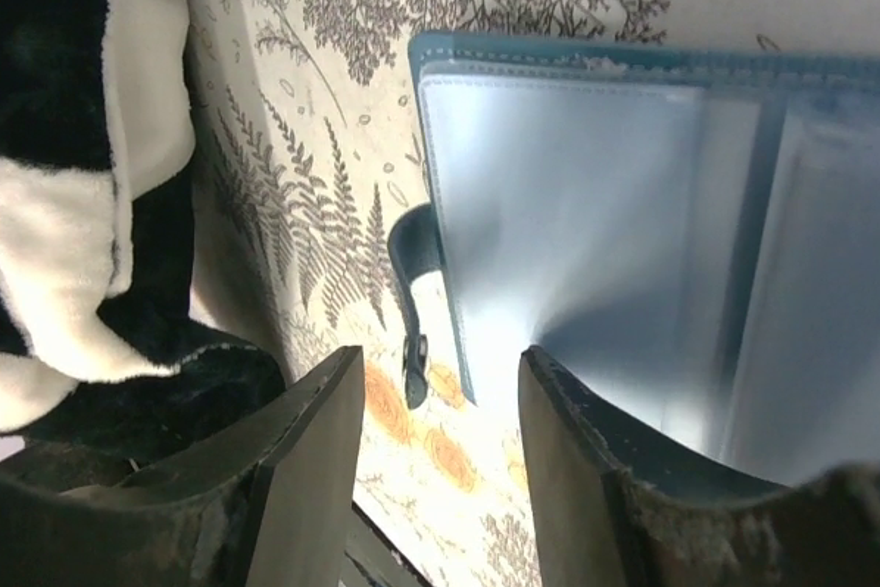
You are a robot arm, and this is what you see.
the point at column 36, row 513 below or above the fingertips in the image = below
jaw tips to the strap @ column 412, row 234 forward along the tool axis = 1.4 inches
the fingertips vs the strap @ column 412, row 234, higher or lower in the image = lower
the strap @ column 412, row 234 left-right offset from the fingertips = left: 0.3 inches
